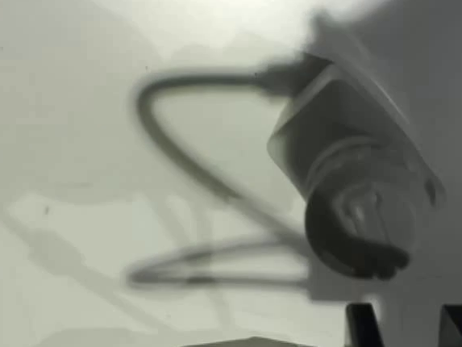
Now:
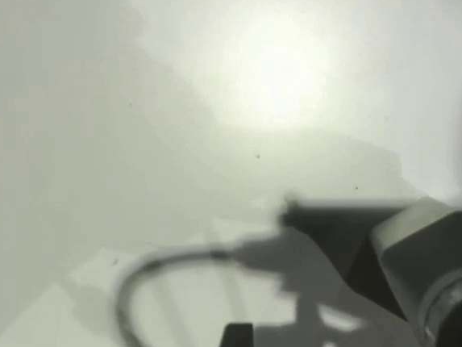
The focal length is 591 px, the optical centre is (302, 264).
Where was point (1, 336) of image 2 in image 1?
out of view
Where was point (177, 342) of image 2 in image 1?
[136, 269]
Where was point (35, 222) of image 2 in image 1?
out of view
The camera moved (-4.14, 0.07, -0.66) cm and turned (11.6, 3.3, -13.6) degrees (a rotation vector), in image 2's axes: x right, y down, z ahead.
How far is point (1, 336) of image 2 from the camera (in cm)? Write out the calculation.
Match in image 1: out of view, so can't triangulate
Depth by eye ≈ 28.5 cm
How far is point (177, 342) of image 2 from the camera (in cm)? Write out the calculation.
Match in image 1: (136, 269)
Lens distortion: small
Corrected for the turn = (136, 269) rotated by (-11.6, -3.3, 13.6) degrees = (85, 345)
Disparity in x = 85 - 177 = -92 px
Pixels from centre = 85 - 302 = -217 px
Depth = (focal length × move right - pixels from centre × move ahead) / disparity = (591 × (-4.14) - (-217) × (-0.66)) / (-92) = (-2446.74 - 143.22) / (-92) = -2589.96 / (-92) = 28.2 cm
